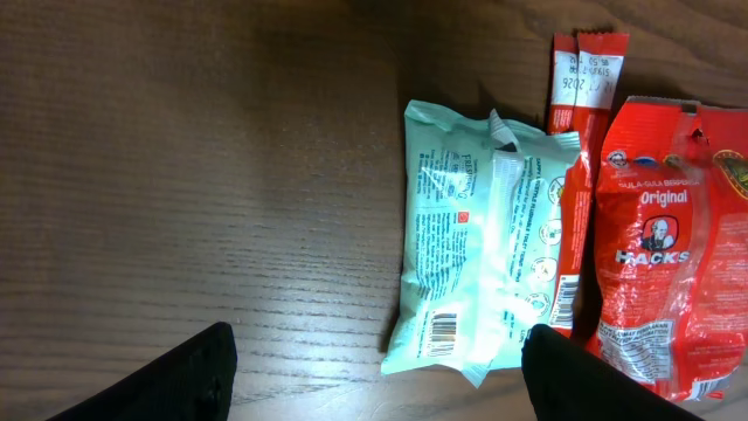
To point the jaws dead-on at the pale pouch at <463, 173>, how much should they move horizontally and vertically in the gripper's own frame?
Options: 3.7 centimetres to the right and 1.6 centimetres up | 3.7 centimetres to the left and 1.6 centimetres up
-> 3.7 centimetres to the right and 1.6 centimetres up
Robot, is the packet at <671, 223> under 7 centimetres from your finger tips?
Options: No | Yes
-> No
In gripper-forward terms, how far away is the barcode at <442, 328> from the tips?
Options: 6.6 centimetres | 13.7 centimetres
-> 6.6 centimetres
